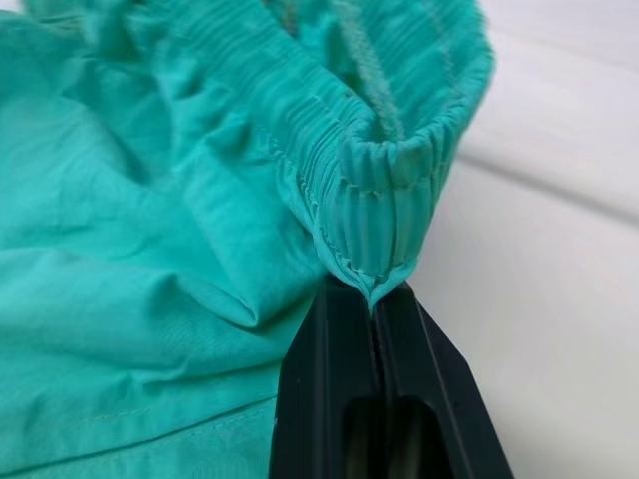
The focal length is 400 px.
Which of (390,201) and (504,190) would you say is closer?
(390,201)

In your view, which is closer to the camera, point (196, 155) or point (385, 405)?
point (385, 405)

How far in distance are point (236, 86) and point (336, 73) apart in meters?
0.03

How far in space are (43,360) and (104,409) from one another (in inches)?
0.78

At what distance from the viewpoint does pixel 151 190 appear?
116 mm

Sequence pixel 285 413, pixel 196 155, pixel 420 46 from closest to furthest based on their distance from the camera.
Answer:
pixel 285 413 < pixel 420 46 < pixel 196 155

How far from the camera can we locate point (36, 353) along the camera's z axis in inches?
3.68

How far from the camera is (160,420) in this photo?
0.09 m

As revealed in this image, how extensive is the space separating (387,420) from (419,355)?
0.01m

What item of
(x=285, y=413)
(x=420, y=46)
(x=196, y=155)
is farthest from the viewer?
(x=196, y=155)

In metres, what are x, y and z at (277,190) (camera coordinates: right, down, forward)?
(-0.011, -0.013, 0.104)

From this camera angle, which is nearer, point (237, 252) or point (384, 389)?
point (384, 389)

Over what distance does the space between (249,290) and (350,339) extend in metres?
0.03

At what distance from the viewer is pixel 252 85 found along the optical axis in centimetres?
11.2

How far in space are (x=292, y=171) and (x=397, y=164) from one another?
0.139 feet

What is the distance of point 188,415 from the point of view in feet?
0.29

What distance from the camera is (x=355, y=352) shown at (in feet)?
0.21

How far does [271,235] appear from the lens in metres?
0.10

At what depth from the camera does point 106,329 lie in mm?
90

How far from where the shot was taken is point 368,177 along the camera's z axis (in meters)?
0.06

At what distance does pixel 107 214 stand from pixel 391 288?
0.284 feet

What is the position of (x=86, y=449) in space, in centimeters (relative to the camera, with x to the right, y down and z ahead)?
(-5.2, 4.7, 8.7)

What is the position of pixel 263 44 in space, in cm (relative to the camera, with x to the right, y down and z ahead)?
(-1.6, -5.4, 11.0)
